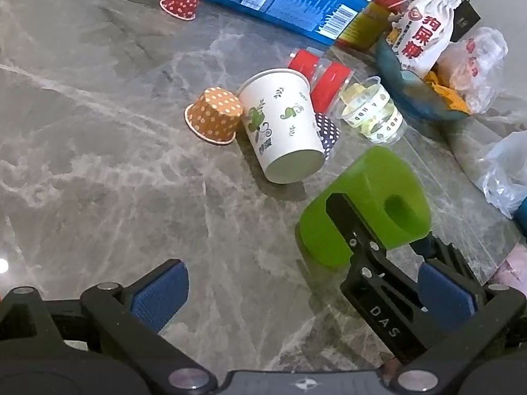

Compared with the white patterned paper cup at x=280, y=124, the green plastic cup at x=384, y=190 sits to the right in the photo.
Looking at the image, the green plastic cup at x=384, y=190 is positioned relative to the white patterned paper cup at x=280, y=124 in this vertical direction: down.
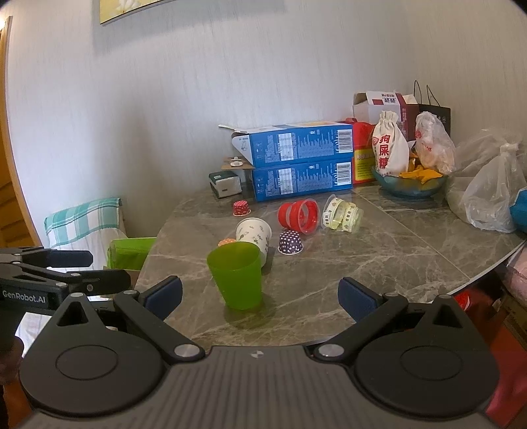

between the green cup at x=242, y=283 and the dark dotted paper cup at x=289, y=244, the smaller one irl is the dark dotted paper cup.
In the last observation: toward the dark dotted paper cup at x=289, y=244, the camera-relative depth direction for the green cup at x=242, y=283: farther
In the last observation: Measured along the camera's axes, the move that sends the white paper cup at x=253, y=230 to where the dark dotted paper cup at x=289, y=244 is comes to 6.9 cm to the right, 2.9 cm down and 1.8 cm forward.
